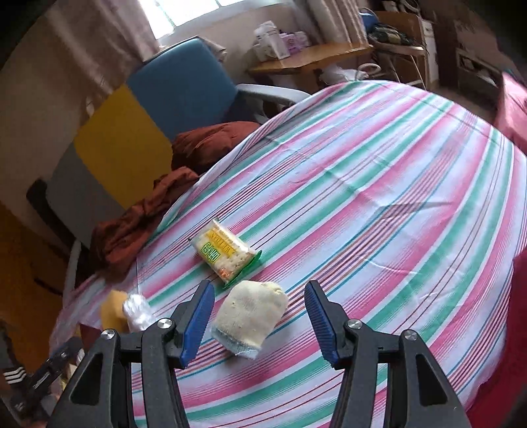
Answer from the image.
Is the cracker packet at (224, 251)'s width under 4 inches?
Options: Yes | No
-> Yes
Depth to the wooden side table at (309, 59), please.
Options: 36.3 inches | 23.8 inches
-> 23.8 inches
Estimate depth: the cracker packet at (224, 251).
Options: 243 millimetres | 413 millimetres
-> 243 millimetres
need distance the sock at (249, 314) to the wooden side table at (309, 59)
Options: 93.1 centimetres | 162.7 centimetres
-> 93.1 centimetres
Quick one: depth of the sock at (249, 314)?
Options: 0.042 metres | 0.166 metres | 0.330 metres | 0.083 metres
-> 0.166 metres
